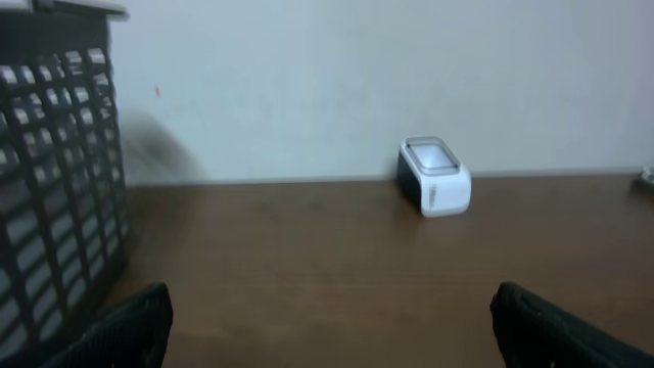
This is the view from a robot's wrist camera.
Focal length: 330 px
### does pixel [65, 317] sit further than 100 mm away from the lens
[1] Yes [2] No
1

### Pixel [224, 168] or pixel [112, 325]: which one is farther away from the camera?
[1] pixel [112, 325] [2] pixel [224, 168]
2

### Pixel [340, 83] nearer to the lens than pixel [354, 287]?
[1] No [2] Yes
1

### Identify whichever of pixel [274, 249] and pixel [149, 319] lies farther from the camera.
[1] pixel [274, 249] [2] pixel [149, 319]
1

